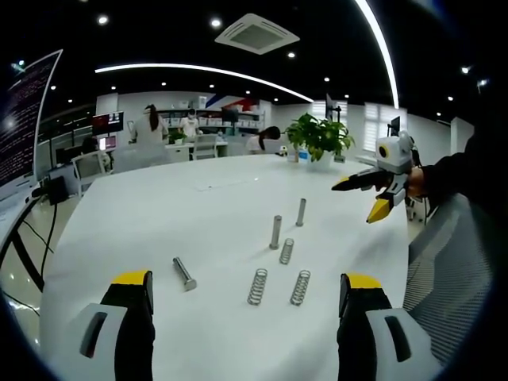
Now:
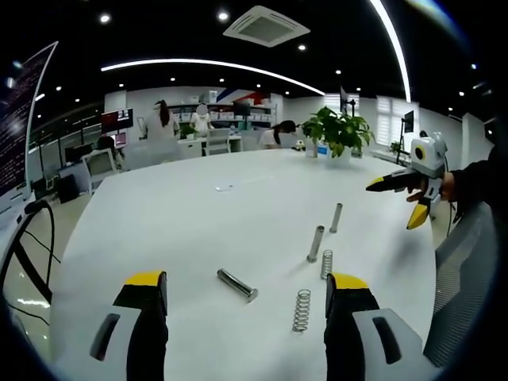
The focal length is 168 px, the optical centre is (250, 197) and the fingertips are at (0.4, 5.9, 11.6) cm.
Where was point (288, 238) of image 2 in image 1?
[255, 230]
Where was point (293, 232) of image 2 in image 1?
[260, 225]
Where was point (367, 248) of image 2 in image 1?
[331, 240]
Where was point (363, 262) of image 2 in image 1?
[325, 252]
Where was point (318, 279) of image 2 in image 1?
[278, 262]
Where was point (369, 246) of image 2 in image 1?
[334, 239]
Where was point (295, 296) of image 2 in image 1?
[253, 275]
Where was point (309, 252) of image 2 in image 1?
[271, 240]
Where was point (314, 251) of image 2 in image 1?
[275, 239]
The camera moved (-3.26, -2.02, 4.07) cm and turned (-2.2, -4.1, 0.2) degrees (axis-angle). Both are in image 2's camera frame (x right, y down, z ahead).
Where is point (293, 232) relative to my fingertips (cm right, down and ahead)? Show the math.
Match in image 1: (260, 225)
Lens distortion: small
With the camera's turn undone = (260, 225) rotated by (2.2, 4.1, -0.2) degrees = (272, 219)
Disparity in x = 272 - 293 = -21 px
Pixels from centre = 272 - 250 = 22 px
Depth = (focal length * move right - pixels from centre * move ahead) / disparity = (168 * (-3.26) - 22 * 4.07) / (-21) = (-547.68 - 89.54) / (-21) = -637.22 / (-21) = 30.3 cm
Right of the camera ≈ 8.0 cm
Down from the camera ≈ 6.6 cm
From the fingertips = (right, down, depth) - fingertips = (8.0, 6.6, 30.3) - (0.4, 5.9, 11.6) = (7.6, 0.7, 18.7) cm
Between the fingers? no
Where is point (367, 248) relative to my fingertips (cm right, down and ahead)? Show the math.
Match in image 1: (331, 240)
Lens distortion: too large to triangulate
Depth ≈ 23.8 cm
Right of the camera ≈ 20.9 cm
Down from the camera ≈ 9.3 cm
From the fingertips = (right, down, depth) - fingertips = (20.9, 9.3, 23.8) - (0.4, 5.9, 11.6) = (20.5, 3.4, 12.2) cm
Between the fingers? no
